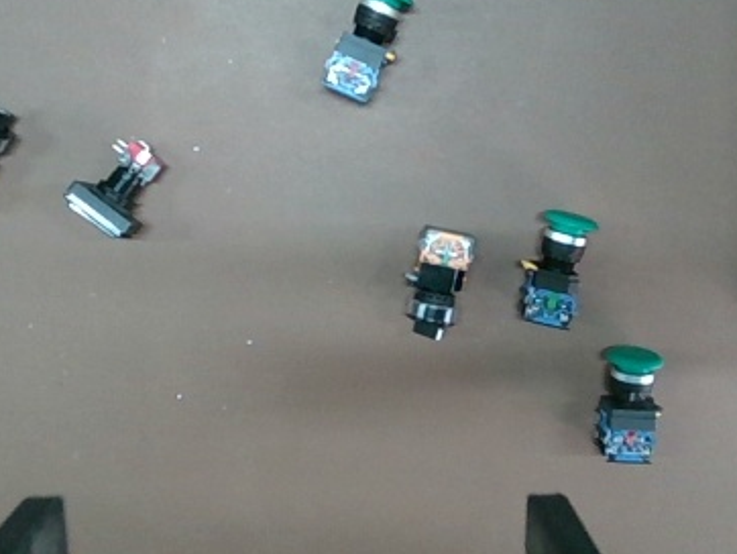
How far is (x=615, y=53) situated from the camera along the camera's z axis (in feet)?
1.79

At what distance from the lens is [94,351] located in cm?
58.3

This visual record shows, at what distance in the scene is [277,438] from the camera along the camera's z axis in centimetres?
59.5

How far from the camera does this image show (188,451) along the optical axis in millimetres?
597

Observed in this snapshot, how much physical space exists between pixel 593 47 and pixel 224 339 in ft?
1.10

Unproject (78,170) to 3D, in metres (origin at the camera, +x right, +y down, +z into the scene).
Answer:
(-0.210, -0.077, 0.559)

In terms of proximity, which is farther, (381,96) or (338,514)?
(338,514)

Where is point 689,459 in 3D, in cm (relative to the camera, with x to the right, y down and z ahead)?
(23.7, 13.5, 59.7)

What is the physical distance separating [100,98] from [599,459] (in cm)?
44.9

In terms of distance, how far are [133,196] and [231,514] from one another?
0.25 metres

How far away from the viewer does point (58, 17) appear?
1.770 ft

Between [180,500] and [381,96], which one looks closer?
[381,96]

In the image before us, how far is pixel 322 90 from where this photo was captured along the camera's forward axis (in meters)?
0.55

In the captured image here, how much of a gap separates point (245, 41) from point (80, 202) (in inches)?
6.28

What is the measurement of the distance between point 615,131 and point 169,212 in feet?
1.06

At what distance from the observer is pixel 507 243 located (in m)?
0.57

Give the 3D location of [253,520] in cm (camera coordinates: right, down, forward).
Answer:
(-8.8, 18.4, 60.6)

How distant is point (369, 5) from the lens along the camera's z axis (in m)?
0.51

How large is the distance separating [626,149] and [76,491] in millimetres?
480

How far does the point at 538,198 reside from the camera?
1.845 feet

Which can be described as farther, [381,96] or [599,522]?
[599,522]
